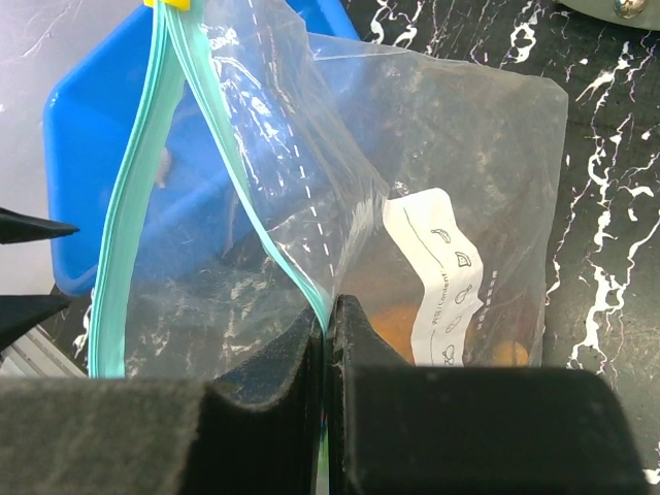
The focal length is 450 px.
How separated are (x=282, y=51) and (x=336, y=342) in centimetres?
9.2

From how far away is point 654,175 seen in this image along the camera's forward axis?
0.333 m

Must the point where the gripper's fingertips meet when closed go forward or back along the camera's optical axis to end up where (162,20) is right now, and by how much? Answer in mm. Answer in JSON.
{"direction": "back", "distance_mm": 35}

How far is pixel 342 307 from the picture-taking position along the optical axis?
5.03 inches

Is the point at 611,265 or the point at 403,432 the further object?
the point at 611,265

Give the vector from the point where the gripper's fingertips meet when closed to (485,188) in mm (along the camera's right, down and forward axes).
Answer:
(129, -68, 216)

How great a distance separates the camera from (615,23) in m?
0.378

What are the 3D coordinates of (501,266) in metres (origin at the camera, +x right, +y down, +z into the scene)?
(0.139, 0.016, 0.355)

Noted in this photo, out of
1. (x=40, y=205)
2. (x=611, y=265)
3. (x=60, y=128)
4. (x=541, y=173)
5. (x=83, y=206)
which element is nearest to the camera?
(x=611, y=265)

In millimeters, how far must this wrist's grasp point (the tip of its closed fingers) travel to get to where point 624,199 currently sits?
306

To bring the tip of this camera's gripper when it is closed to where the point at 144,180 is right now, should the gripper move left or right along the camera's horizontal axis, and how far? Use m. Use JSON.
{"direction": "left", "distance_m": 0.055}

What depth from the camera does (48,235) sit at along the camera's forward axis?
1.216 feet

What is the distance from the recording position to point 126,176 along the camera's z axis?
0.133 metres

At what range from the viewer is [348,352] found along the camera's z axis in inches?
3.72

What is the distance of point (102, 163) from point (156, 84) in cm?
54.5

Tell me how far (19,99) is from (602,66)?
0.720 m

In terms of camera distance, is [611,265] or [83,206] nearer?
[611,265]

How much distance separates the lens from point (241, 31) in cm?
13.0

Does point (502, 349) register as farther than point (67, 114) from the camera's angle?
No

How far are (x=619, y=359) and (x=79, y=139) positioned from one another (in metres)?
0.641

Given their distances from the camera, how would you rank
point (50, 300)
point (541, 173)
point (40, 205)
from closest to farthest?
point (541, 173) < point (50, 300) < point (40, 205)

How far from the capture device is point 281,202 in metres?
0.124

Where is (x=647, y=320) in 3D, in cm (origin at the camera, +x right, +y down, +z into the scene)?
(23.2, 5.3, 31.1)

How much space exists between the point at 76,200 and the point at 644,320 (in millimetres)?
580

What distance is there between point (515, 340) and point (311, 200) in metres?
0.278

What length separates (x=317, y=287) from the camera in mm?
122

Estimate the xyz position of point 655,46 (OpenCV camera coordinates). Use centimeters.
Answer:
(27.1, -16.8, 35.6)
